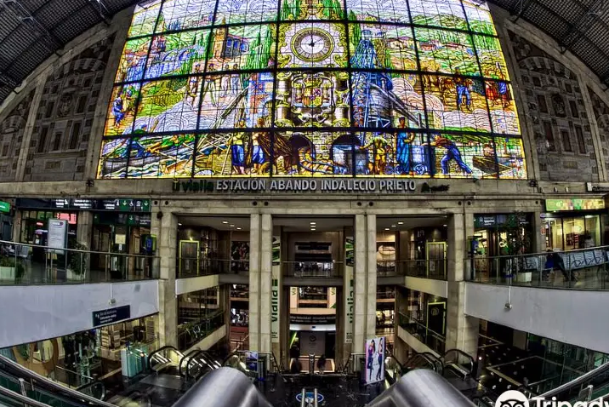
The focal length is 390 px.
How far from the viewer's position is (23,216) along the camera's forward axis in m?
24.5

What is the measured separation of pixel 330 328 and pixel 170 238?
12513mm

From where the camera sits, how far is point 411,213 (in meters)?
22.2

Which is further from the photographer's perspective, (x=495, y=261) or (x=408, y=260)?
(x=408, y=260)

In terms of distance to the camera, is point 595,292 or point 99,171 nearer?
point 595,292

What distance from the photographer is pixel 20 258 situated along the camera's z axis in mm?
12049

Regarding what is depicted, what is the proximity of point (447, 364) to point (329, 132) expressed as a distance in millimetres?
13578

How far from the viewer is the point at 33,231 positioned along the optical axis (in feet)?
79.9

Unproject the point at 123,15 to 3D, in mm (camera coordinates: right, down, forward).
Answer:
(-12902, -13405, 27339)

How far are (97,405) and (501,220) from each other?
23870mm

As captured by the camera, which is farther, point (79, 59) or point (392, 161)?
point (79, 59)

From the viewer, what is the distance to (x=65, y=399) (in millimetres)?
3489

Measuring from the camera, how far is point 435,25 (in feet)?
85.1

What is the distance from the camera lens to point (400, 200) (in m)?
22.2

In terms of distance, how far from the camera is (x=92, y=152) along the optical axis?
24.3 metres

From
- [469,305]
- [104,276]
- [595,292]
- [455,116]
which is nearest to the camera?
[595,292]

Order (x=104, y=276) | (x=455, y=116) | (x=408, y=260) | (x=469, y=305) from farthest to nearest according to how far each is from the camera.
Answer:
(x=408, y=260) > (x=455, y=116) > (x=469, y=305) > (x=104, y=276)

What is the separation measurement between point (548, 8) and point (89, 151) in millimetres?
31533

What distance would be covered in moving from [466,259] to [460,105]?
9795mm

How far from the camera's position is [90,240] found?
23723 millimetres

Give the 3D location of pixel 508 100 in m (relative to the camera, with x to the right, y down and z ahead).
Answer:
(13.08, -6.60, 24.84)

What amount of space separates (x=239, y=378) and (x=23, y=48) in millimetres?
32829

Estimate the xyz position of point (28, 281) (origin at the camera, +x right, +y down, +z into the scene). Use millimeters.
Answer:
(-8519, 2391, 12106)
